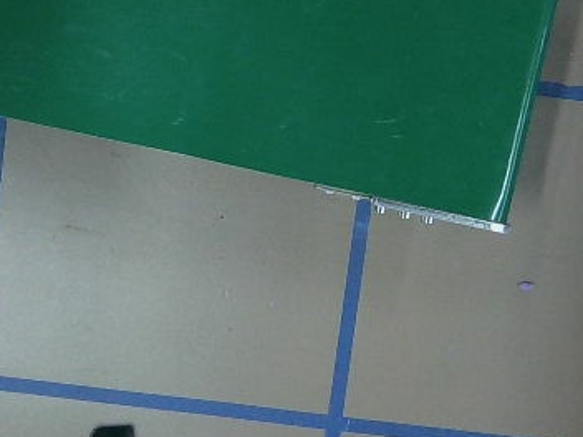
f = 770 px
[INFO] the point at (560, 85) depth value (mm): 491
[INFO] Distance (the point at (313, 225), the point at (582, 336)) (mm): 195
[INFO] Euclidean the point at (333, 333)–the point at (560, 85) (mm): 223
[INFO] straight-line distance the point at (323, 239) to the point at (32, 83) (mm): 206
